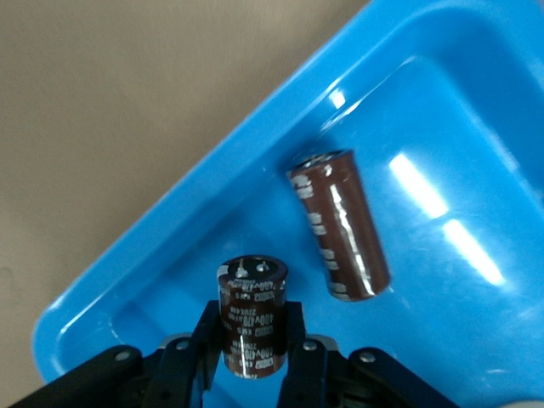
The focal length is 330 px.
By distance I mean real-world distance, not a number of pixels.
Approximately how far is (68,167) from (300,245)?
0.12m

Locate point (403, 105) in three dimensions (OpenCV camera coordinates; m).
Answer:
(0.056, -0.045, 0.144)

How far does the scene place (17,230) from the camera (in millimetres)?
177

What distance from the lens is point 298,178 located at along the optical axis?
0.13 meters

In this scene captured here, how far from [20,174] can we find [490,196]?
0.23 metres

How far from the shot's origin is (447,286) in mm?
164

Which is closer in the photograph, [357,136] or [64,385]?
[64,385]

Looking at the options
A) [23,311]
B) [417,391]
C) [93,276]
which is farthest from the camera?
[23,311]

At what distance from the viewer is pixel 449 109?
5.64 inches

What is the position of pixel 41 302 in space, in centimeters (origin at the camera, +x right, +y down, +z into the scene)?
(-13.4, 5.4, 18.7)

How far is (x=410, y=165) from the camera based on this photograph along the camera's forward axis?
0.15m

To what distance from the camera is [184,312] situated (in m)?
0.18

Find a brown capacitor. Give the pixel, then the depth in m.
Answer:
(252, 316), 0.131 m

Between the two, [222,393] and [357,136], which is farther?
[222,393]

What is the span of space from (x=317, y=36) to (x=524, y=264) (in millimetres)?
145

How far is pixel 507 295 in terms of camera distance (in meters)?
0.16

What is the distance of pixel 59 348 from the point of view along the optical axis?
0.16 meters

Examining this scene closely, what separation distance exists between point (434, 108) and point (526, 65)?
35 mm
